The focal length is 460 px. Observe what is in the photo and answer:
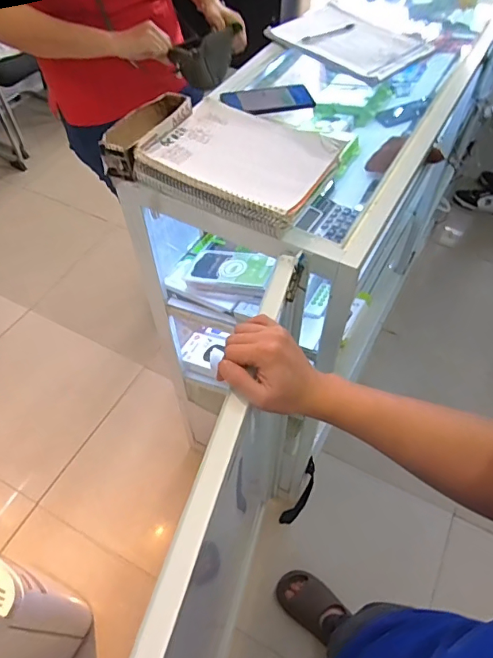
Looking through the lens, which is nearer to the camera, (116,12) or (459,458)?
(459,458)

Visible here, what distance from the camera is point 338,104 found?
1338 millimetres

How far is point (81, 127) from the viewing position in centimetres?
129.6

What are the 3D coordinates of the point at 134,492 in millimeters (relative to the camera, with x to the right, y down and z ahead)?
(-373, 547, 1529)

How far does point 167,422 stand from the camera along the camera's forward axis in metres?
1.69

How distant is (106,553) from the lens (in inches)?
53.56

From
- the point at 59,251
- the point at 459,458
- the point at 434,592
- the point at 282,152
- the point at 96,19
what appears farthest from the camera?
the point at 59,251

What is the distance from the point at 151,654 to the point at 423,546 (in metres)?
1.12

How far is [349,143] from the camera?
1227 mm

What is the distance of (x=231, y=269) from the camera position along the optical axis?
854 millimetres

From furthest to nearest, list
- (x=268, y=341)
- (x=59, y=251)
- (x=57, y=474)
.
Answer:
(x=59, y=251) → (x=57, y=474) → (x=268, y=341)

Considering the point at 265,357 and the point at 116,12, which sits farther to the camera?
the point at 116,12

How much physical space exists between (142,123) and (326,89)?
799 mm

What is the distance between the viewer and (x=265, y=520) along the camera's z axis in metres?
1.44

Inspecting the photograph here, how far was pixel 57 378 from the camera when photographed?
179.7 centimetres

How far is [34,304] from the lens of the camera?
2058 millimetres

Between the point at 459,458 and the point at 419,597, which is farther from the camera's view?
the point at 419,597

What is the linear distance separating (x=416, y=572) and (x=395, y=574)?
0.200 feet

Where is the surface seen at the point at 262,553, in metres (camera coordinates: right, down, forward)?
(0.049, 0.692, 1.410)

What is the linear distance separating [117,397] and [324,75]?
1.28m

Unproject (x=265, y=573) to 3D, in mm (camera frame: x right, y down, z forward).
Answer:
(59, 749, 1396)

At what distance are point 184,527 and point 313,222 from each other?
0.74 meters

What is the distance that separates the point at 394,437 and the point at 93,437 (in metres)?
1.41
